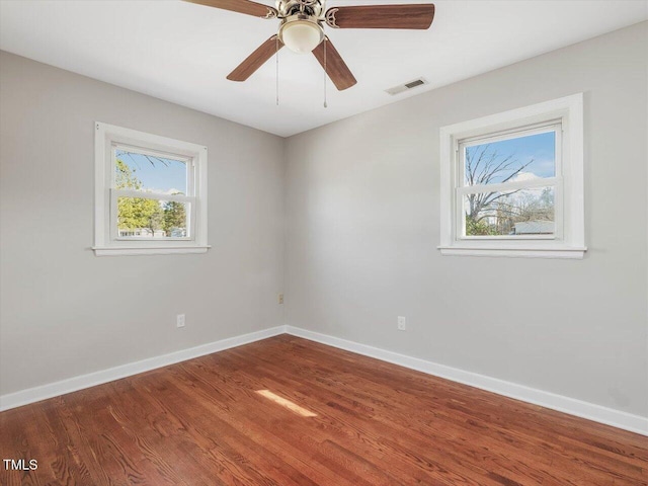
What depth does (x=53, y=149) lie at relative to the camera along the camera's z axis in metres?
2.52

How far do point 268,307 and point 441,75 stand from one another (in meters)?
3.08

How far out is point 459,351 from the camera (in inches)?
110

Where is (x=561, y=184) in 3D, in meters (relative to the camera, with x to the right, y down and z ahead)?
(1.70, -0.42, 2.37)

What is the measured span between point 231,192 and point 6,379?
2384 mm

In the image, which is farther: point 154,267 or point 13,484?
point 154,267

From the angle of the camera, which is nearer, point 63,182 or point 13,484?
point 13,484

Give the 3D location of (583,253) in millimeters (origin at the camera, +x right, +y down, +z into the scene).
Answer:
(1746, 71, 2217)

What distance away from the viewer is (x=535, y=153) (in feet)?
8.33

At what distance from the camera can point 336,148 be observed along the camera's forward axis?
12.2 ft

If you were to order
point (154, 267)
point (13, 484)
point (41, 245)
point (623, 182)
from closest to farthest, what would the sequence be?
point (13, 484) < point (623, 182) < point (41, 245) < point (154, 267)

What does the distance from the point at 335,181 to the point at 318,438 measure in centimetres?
257

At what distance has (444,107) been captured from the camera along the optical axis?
2875 mm

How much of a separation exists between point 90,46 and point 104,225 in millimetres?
1333

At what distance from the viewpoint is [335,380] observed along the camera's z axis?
9.23ft

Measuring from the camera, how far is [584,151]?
87.4 inches

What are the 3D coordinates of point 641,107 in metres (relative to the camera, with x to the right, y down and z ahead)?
(1.96, -0.84, 2.04)

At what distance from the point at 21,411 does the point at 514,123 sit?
415 cm

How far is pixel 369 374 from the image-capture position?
294cm

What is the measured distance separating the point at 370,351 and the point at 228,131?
2842 mm

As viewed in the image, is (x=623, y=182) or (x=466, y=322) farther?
(x=466, y=322)

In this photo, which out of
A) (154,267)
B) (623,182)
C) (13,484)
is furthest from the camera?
(154,267)

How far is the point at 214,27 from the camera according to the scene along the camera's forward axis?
209 centimetres
